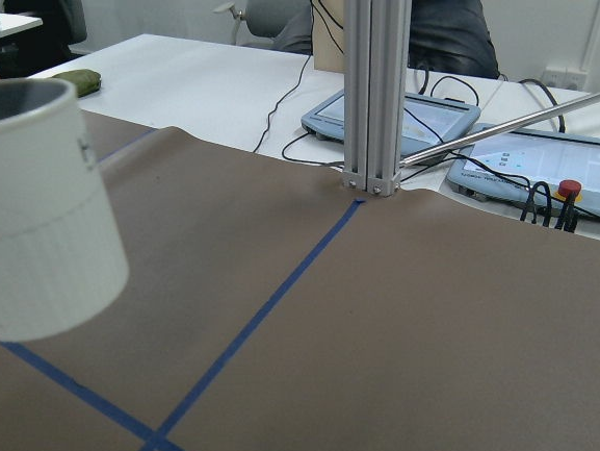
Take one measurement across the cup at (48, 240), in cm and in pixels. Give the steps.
Actual span ≈ 13.7 cm
Edges: (48, 79), (48, 335)
Span in pixels = 335 - 79 = 256 px
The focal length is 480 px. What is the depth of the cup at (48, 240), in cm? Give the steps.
Distance from the camera = focal length * actual span / span in pixels = 480 * 13.7 / 256 = 25.7 cm
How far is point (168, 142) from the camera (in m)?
0.742
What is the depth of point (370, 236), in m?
0.537
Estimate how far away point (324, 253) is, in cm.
52.0
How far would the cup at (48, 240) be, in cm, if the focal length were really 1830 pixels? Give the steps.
Distance from the camera = focal length * actual span / span in pixels = 1830 * 13.7 / 256 = 97.9 cm
